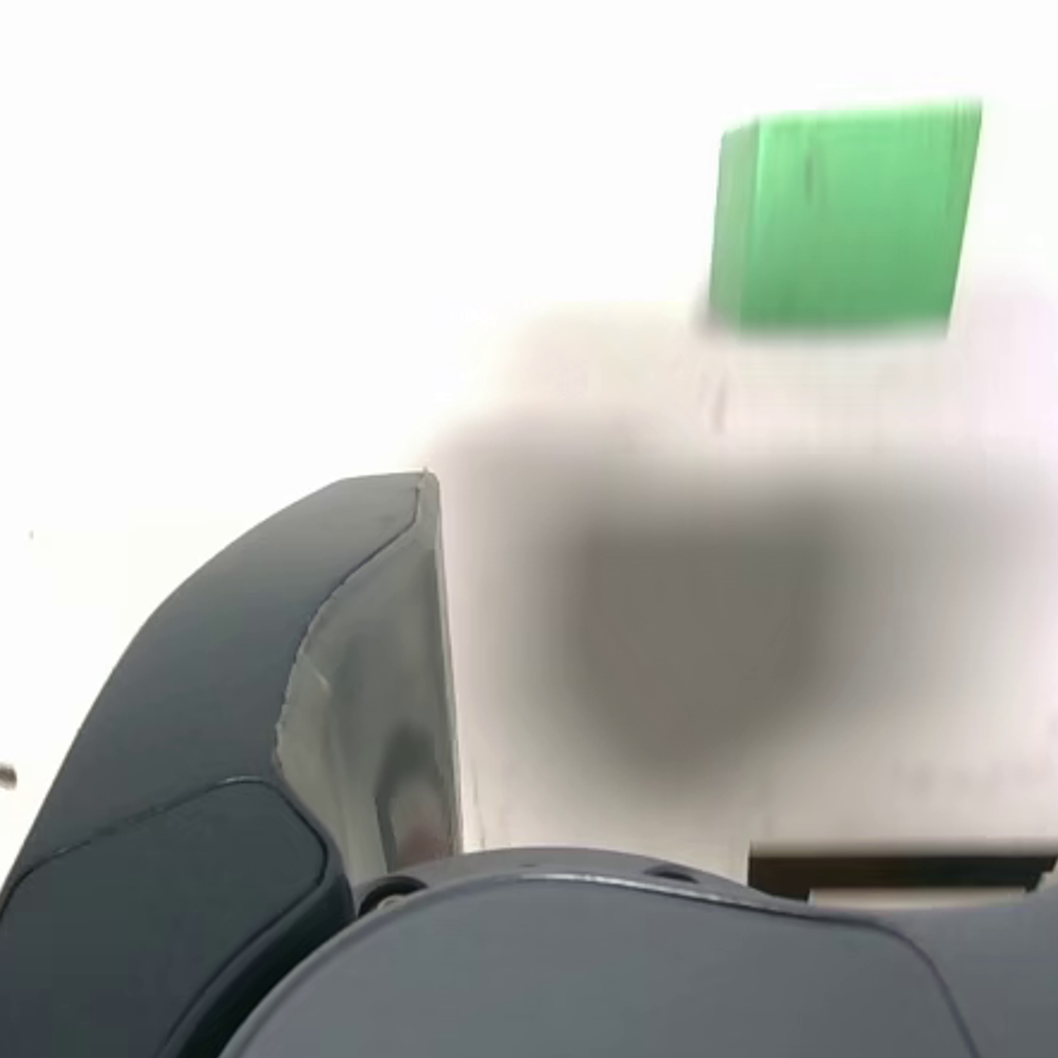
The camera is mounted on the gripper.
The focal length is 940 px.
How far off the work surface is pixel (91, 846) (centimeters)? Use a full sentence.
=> Pixel (91, 846) is 18.1 cm above the work surface.
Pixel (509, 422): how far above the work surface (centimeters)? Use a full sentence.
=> Relative to the work surface, the height of pixel (509, 422) is 0.0 cm.
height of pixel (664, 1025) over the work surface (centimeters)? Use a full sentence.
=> Measured up from the work surface, pixel (664, 1025) is at 19.4 cm.
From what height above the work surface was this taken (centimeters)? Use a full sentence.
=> The lens's height over the work surface is 23.4 cm.
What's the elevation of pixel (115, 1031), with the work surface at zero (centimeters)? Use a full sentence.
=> Relative to the work surface, the height of pixel (115, 1031) is 19.4 cm.
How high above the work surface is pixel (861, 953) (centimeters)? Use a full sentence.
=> Relative to the work surface, the height of pixel (861, 953) is 19.0 cm.
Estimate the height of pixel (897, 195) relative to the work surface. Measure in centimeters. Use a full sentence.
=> Measured up from the work surface, pixel (897, 195) is at 4.0 cm.
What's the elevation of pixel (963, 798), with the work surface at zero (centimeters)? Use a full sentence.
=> Relative to the work surface, the height of pixel (963, 798) is 0.0 cm.
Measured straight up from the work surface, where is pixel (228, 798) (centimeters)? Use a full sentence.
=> Measured up from the work surface, pixel (228, 798) is at 17.6 cm.
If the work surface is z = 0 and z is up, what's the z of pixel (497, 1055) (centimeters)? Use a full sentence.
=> Pixel (497, 1055) is 19.6 cm above the work surface.
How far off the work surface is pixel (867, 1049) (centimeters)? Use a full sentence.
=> Measured up from the work surface, pixel (867, 1049) is at 19.5 cm.
